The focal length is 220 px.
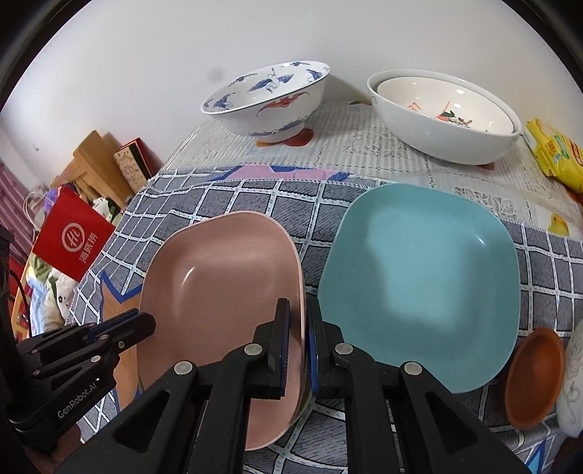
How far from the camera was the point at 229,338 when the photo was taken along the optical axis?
0.147 m

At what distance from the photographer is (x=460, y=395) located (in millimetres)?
95

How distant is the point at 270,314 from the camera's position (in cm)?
14.0

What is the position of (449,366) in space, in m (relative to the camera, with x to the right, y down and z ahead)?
(0.102, 0.079, 0.109)

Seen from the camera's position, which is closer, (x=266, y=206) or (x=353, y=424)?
(x=353, y=424)

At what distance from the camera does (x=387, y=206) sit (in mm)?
166

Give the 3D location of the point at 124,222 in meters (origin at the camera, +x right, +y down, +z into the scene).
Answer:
(-0.276, -0.042, 0.282)

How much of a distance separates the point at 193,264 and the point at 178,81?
1.434ft

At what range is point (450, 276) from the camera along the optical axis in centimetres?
13.9

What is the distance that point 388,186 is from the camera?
160 millimetres

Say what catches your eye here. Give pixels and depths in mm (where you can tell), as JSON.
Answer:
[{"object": "small brown saucer", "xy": [534, 379]}, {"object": "blue-and-white crane-painted bowl", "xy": [266, 102], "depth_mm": 191}, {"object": "white bowl", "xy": [572, 387]}, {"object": "teal square plate", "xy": [419, 284], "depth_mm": 144}]

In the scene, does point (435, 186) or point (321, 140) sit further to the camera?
point (321, 140)

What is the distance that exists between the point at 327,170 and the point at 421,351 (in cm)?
17.9

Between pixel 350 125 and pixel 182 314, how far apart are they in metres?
0.301

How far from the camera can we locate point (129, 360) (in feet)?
0.518

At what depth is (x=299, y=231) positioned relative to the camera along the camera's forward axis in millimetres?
191

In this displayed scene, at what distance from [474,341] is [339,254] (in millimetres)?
121
